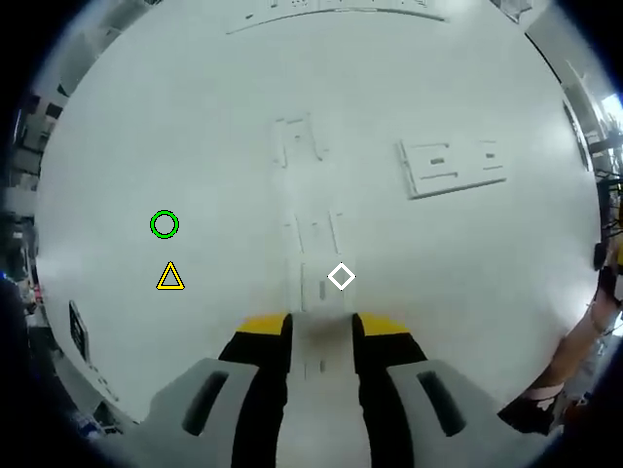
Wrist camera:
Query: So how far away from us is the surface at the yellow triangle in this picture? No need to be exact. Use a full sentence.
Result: The distance between the lens and the surface at the yellow triangle is 5 in.
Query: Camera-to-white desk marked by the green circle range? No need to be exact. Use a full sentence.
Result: In camera coordinates, the white desk marked by the green circle has a depth of 5 in.
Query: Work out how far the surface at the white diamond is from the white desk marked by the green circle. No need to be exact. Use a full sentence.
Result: The straight-line distance between the surface at the white diamond and the white desk marked by the green circle is 6 in.
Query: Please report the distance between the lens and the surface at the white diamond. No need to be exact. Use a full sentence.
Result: From the viewpoint of this photo, the surface at the white diamond is 5 in away.
